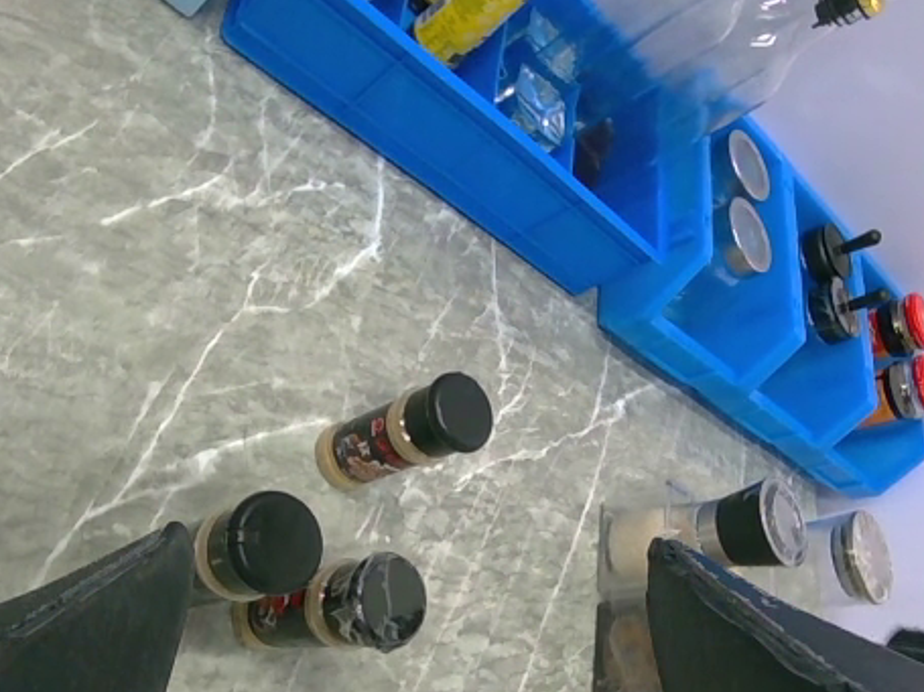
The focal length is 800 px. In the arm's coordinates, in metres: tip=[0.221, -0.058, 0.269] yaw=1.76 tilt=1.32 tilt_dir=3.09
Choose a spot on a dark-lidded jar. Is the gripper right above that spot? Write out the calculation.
Dark-lidded jar: pixel (435, 421)
Where the gripper would land: (14, 649)
Offset right in the picture ~ 0.140 m
Offset up in the picture ~ 0.112 m
Picture right, in the arm's axes = (cos(yaw), sin(yaw)) = (cos(1.76), sin(1.76)) = (-0.188, 0.982)
Picture up, in the arm's axes = (-sin(yaw), cos(yaw)) = (-0.982, -0.188)
Move = offset right * picture right + offset up * picture up = 0.140 * (-0.188, 0.982) + 0.112 * (-0.982, -0.188) = (-0.136, 0.116) m
Target = tip + move = (0.221, -0.058) + (-0.136, 0.116) = (0.085, 0.058) m
Distance to move = sqrt((-0.136)**2 + 0.116**2) = 0.179 m
Lined up (within 0.02 m)? 0.179 >= 0.02, so no
